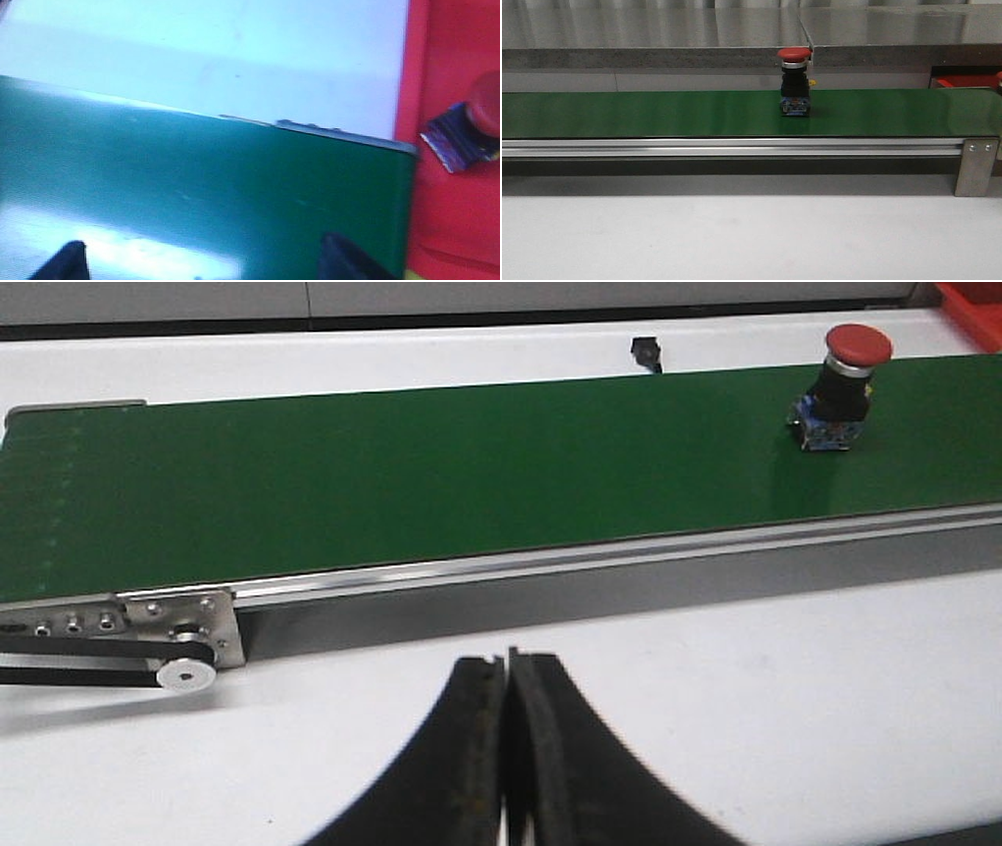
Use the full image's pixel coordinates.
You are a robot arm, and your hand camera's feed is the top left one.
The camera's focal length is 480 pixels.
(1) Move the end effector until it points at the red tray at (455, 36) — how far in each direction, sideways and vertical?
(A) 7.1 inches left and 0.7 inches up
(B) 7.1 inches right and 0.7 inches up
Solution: (B) 7.1 inches right and 0.7 inches up
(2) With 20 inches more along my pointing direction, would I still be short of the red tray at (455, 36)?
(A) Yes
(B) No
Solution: (B) No
